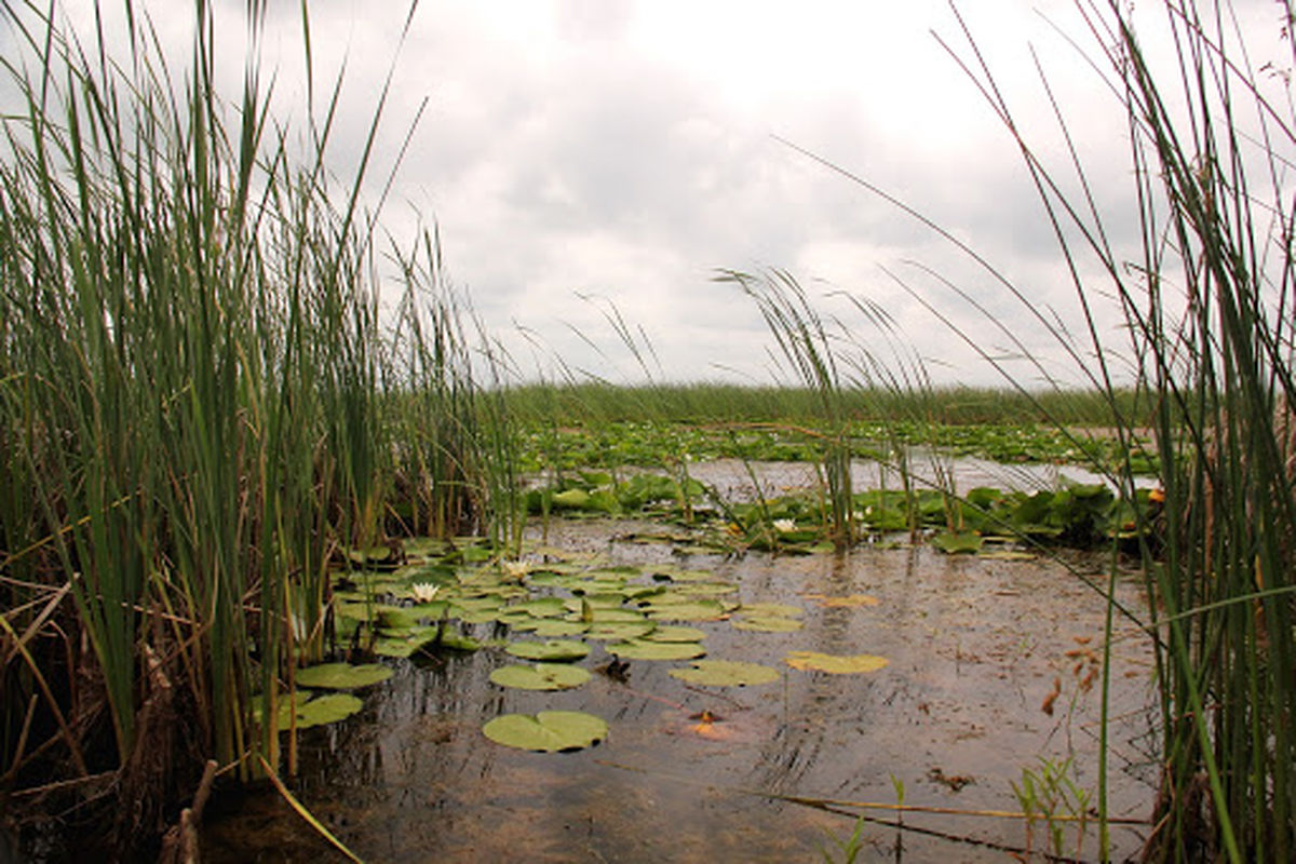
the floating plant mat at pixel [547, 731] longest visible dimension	0.23 m
